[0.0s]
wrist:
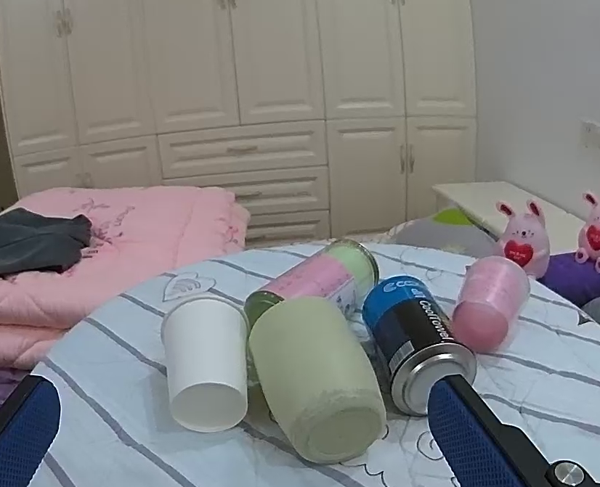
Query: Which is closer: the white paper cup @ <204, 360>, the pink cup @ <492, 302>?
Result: The white paper cup.
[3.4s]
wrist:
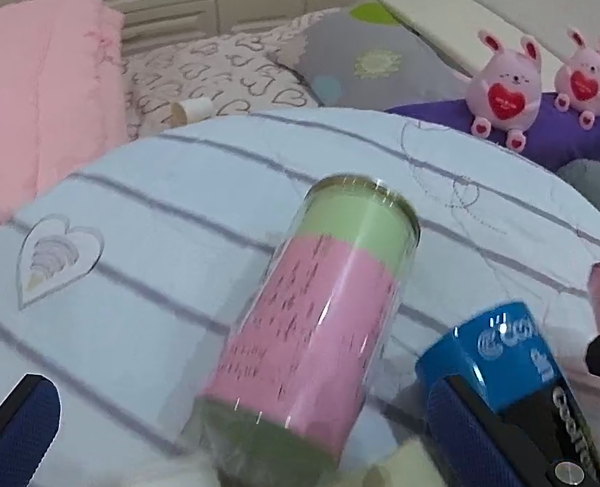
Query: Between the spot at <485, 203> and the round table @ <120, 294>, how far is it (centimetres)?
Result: 25.6 centimeters.
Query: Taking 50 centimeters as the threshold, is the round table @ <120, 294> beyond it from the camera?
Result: No.
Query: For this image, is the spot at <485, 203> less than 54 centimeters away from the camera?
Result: Yes.
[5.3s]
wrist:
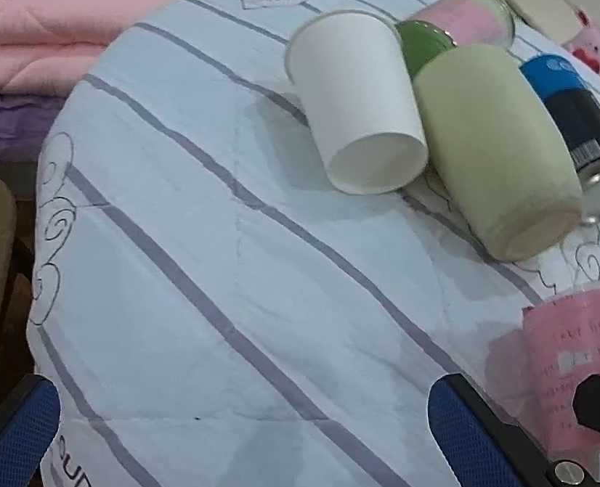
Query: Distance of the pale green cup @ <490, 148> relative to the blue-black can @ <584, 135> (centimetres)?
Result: 9.0 centimeters.
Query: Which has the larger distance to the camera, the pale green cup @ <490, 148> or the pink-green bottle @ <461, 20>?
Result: The pink-green bottle.
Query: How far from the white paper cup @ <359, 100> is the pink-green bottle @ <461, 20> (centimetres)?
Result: 13.1 centimeters.
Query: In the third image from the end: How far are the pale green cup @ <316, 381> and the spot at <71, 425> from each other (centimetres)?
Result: 19.3 centimeters.
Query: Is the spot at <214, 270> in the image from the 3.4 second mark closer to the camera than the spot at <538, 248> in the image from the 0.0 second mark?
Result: Yes.
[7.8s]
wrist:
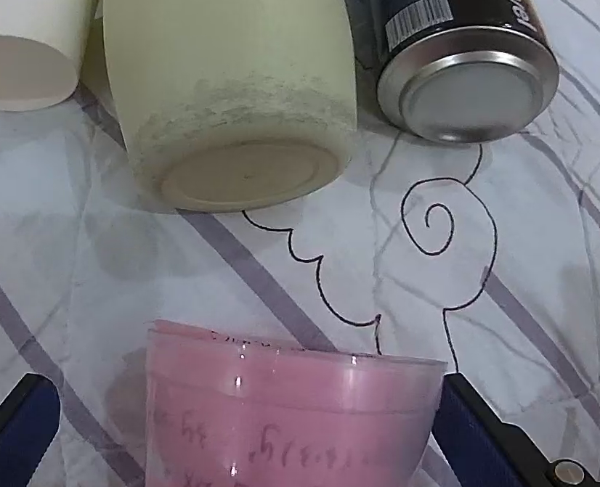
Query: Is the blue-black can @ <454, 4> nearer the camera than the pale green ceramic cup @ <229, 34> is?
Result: No.
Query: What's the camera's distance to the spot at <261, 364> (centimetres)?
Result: 7.1 centimeters.
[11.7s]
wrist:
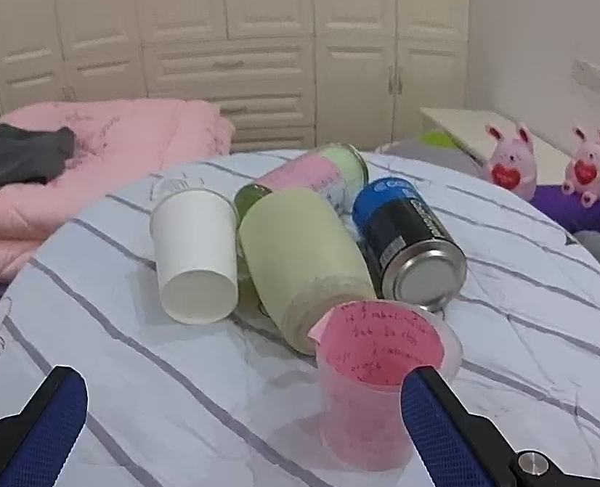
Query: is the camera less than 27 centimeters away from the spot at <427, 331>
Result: Yes.
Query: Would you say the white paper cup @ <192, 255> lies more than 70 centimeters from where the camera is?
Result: No.
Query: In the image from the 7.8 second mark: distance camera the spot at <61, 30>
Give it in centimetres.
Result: 11.5 centimeters.
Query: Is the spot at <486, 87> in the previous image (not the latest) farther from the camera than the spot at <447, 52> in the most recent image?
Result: No.
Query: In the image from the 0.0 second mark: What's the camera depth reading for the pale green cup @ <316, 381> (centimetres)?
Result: 25.8 centimeters.
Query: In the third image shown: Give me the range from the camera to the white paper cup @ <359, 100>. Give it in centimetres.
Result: 20.7 centimeters.
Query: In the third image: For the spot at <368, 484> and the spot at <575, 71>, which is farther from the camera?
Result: The spot at <575, 71>.
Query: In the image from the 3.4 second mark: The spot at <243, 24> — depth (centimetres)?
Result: 176.8 centimeters.
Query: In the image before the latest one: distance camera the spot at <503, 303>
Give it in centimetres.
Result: 14.6 centimeters.
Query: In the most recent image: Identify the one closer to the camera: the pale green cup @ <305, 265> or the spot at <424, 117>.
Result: The pale green cup @ <305, 265>.
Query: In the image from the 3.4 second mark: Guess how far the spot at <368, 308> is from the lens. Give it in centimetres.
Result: 18.6 centimeters.
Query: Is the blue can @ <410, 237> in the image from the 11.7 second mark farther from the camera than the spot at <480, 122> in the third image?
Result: Yes.
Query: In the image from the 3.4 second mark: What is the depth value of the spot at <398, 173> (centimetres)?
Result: 32.5 centimeters.
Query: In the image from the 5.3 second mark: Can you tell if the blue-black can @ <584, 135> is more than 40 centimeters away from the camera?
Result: No.
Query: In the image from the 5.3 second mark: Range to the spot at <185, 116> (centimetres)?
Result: 25.6 centimeters.
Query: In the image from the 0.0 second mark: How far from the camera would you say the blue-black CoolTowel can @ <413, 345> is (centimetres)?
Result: 29.5 centimeters.
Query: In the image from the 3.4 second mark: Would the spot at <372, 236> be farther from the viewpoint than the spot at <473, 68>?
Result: No.
